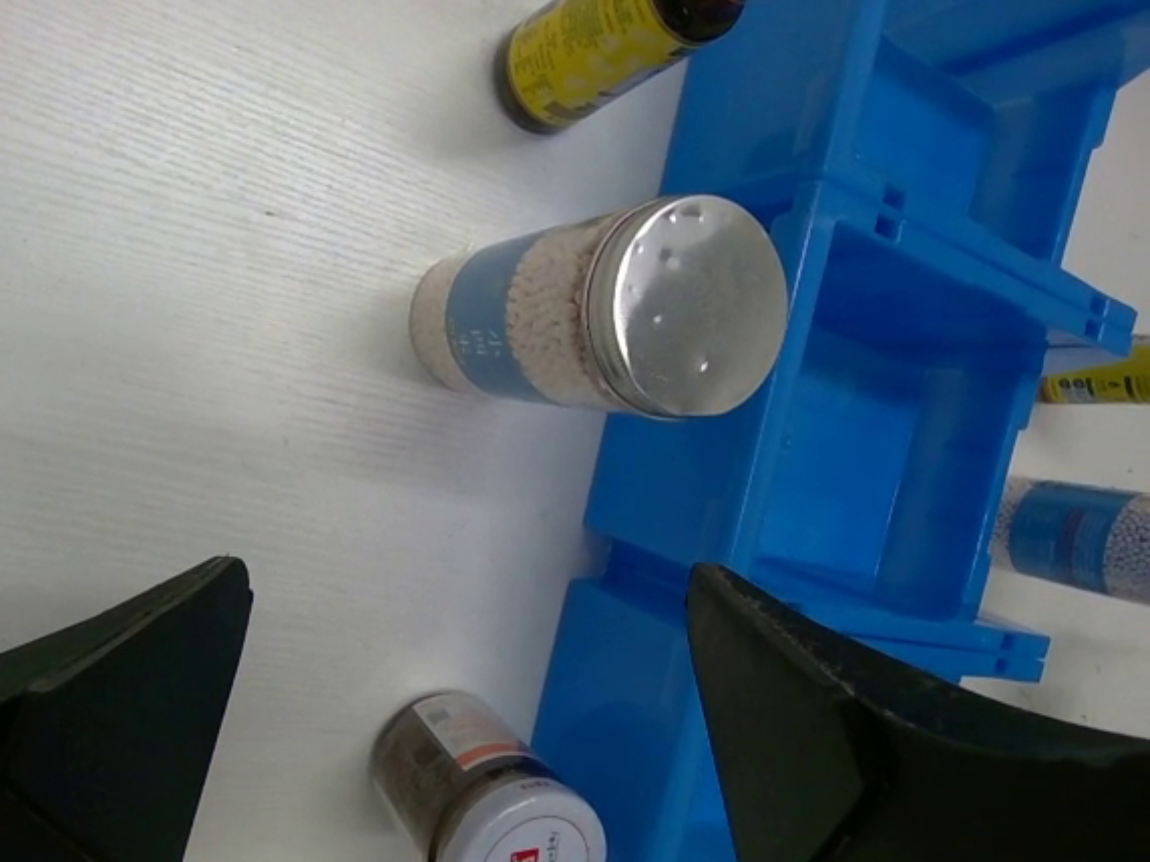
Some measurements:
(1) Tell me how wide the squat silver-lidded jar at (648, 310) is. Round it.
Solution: 2 in
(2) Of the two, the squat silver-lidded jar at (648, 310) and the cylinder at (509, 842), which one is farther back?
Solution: the cylinder
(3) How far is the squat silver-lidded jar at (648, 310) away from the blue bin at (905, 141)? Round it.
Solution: 13 in
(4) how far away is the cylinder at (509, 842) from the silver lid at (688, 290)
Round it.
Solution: 7 in
